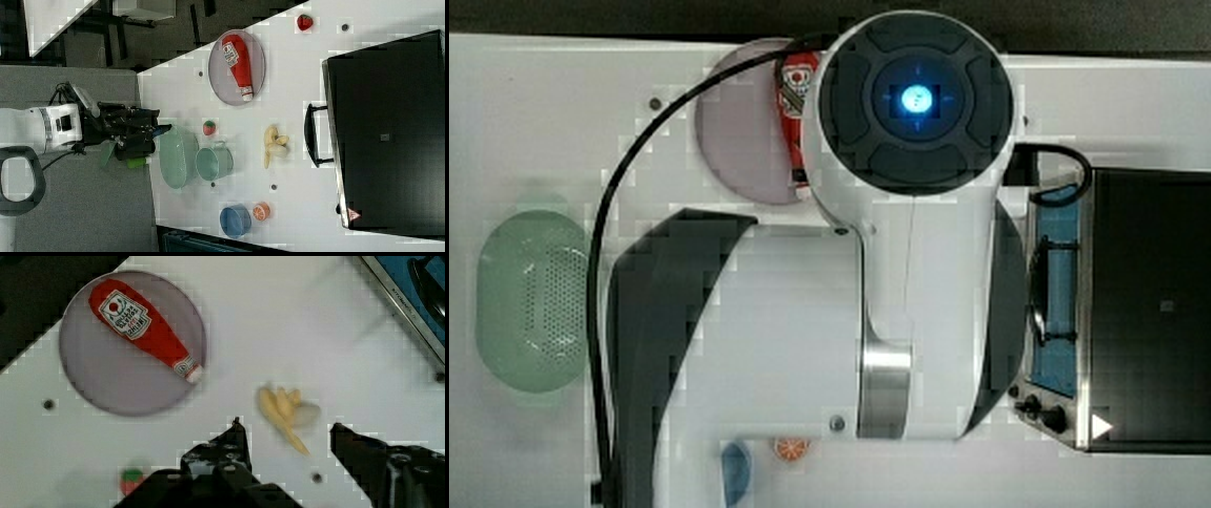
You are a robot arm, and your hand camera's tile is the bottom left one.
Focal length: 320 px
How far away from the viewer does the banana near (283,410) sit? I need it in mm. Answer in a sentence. The banana near (283,410) lies at roughly 567 mm from the camera.
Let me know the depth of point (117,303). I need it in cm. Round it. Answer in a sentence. Seen from the camera, point (117,303) lies at a depth of 50 cm.
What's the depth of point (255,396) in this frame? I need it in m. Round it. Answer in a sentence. The z-distance from the camera to point (255,396) is 0.57 m.
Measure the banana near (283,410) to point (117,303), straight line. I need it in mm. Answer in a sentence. Between the banana near (283,410) and point (117,303), the distance is 327 mm.
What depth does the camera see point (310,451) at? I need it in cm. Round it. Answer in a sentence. Seen from the camera, point (310,451) lies at a depth of 57 cm.
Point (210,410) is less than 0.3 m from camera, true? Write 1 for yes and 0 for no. 0
